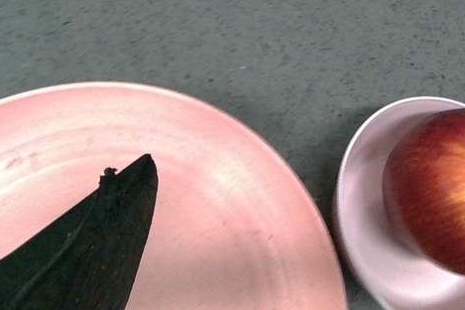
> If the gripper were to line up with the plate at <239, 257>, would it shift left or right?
The plate at <239, 257>? left.
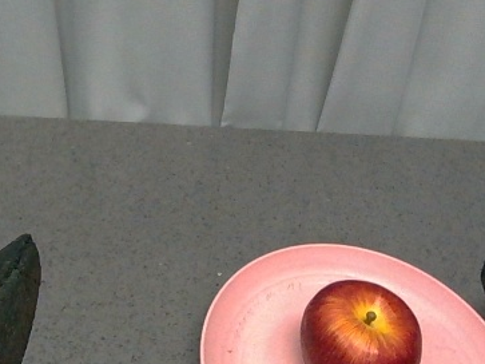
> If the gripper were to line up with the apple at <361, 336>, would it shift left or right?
The apple at <361, 336>? right.
